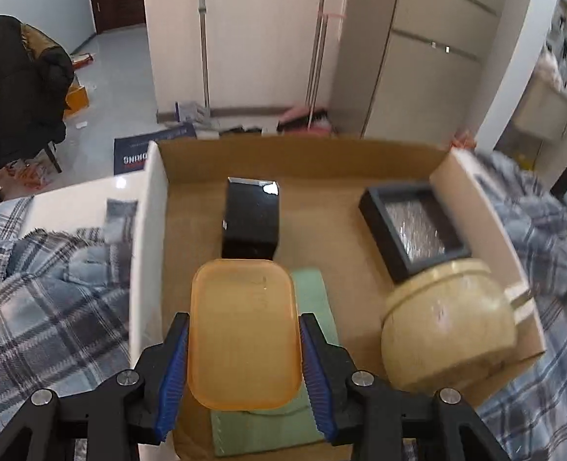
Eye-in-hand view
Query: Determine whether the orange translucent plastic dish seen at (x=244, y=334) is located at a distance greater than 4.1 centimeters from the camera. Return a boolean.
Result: True
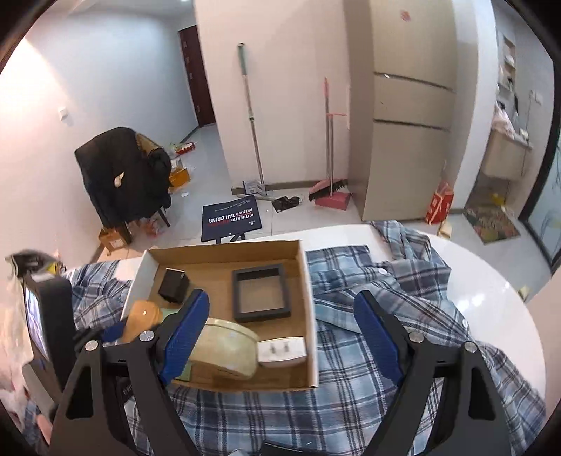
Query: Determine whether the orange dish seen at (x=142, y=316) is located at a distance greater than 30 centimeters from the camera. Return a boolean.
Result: False
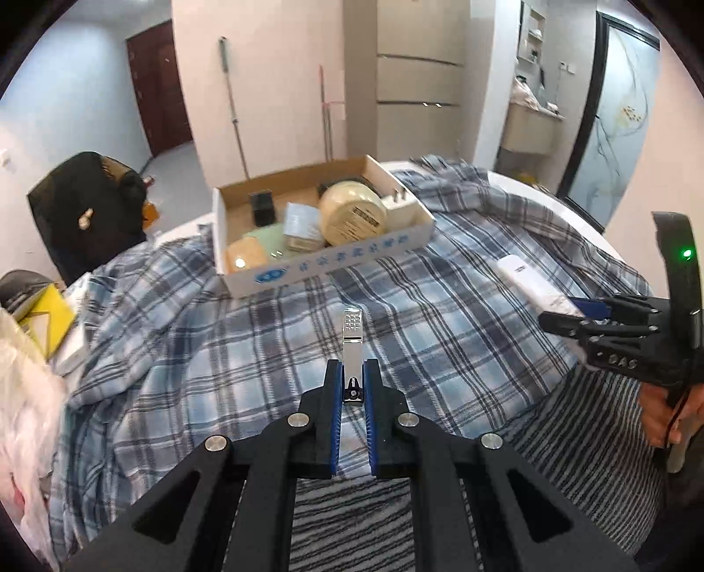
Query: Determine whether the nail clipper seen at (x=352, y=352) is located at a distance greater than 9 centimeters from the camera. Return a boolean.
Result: True
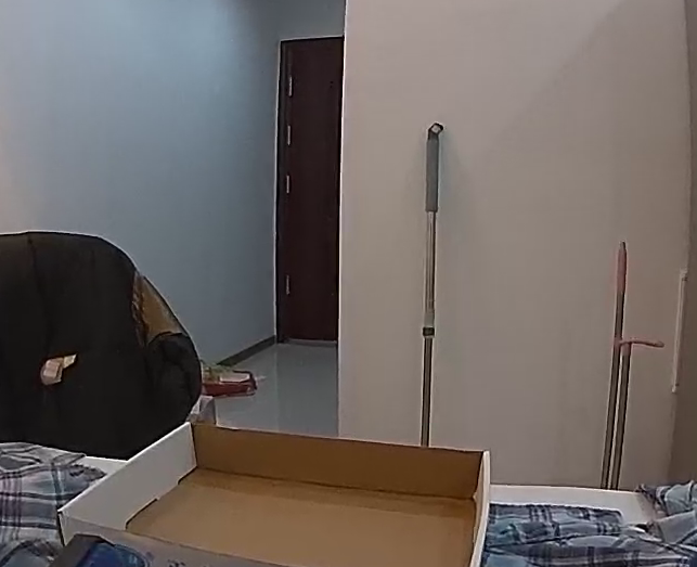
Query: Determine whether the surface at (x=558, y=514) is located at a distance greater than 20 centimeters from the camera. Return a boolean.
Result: True
